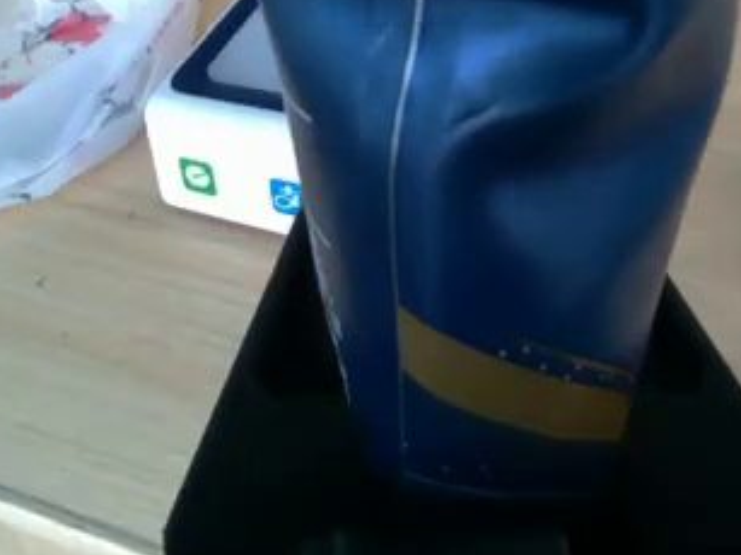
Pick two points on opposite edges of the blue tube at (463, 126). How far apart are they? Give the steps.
True size ≈ 3.0 cm
Opposite edges: (290, 126), (710, 126)
Apparent size = 710 − 290 = 420 px
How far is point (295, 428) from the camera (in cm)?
7.6
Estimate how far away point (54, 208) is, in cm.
38.1
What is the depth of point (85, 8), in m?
0.529
